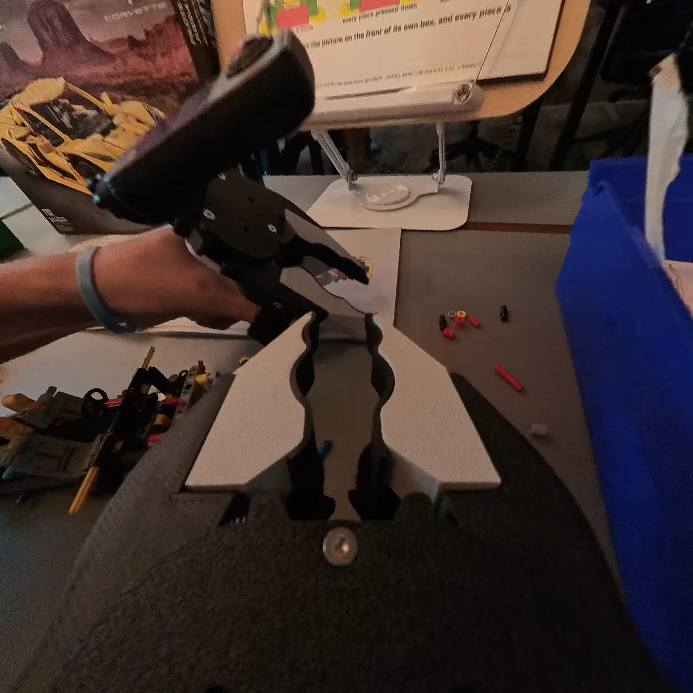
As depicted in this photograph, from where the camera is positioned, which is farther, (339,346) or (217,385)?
(339,346)

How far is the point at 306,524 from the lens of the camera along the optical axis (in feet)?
0.172

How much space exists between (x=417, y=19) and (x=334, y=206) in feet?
0.713

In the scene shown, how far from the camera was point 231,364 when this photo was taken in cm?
26.2

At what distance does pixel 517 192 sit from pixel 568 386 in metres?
0.318

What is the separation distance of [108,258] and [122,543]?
0.603 ft

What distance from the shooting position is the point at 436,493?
0.206 ft

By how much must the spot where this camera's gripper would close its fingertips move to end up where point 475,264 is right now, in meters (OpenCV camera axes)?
(0.138, -0.072, 0.157)

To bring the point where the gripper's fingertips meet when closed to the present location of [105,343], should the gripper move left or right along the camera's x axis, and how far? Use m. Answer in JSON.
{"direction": "left", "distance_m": 0.252}

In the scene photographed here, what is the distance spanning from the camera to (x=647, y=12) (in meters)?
1.365

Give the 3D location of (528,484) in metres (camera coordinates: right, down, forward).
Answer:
(0.039, 0.030, 0.063)

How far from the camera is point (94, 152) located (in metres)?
0.386

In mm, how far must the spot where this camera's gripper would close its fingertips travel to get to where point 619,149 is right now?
2535

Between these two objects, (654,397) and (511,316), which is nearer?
(654,397)

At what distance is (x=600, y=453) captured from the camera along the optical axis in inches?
6.56

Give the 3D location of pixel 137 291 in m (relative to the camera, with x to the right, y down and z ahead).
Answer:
(-0.129, -0.034, 0.180)

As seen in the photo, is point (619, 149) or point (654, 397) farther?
point (619, 149)

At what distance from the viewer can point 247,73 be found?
0.112m

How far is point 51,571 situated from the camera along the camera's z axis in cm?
17.3

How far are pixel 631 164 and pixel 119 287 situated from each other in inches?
13.50

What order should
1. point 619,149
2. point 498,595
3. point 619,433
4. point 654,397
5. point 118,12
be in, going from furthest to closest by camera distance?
point 619,149
point 118,12
point 619,433
point 654,397
point 498,595

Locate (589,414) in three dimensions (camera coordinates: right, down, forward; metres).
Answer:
(0.154, 0.043, 0.184)

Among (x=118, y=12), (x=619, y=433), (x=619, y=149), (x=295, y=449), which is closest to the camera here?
(x=295, y=449)

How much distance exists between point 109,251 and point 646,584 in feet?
1.044

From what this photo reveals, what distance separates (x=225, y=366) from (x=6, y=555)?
17.2cm

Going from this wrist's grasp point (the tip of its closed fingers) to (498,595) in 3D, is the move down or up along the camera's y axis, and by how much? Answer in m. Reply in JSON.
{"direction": "down", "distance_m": 0.053}

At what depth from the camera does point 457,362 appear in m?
0.231
